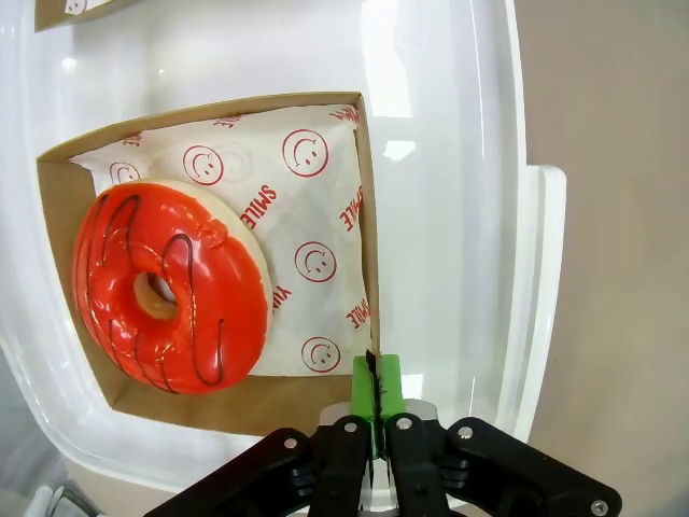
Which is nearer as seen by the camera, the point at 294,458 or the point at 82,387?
the point at 294,458

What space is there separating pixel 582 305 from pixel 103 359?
0.24 metres

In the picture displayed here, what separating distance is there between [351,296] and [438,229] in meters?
0.05

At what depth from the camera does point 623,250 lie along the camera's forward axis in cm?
16.2

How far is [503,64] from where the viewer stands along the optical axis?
13.7cm

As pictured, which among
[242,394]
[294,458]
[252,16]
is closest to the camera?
[294,458]

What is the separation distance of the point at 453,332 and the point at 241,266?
103 mm

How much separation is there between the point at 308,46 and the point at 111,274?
123 millimetres

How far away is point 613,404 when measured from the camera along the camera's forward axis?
7.58 inches

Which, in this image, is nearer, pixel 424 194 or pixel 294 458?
pixel 294 458

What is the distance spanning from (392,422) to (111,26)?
19.4cm

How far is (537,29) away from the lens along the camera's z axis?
0.426 feet

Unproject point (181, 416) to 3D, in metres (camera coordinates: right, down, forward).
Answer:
(-0.077, 0.074, 0.174)

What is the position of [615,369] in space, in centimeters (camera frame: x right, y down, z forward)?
(16.5, 6.1, 18.4)

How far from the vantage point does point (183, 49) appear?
137 millimetres

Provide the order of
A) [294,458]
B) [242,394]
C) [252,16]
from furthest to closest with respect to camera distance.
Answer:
[242,394], [252,16], [294,458]

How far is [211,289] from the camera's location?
0.14 metres

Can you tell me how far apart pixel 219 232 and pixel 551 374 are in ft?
0.57

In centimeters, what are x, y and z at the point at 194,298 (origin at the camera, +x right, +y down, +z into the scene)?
(-5.4, 1.2, 14.2)

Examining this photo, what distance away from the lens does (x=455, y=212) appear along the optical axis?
0.530 ft

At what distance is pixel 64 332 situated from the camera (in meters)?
0.20

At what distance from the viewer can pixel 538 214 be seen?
0.15 meters

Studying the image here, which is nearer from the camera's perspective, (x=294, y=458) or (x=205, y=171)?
(x=294, y=458)
